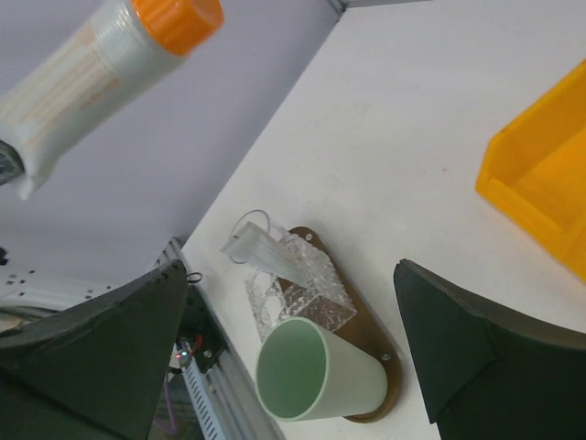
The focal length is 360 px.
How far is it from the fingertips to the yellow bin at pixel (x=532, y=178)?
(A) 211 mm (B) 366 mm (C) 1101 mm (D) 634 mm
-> B
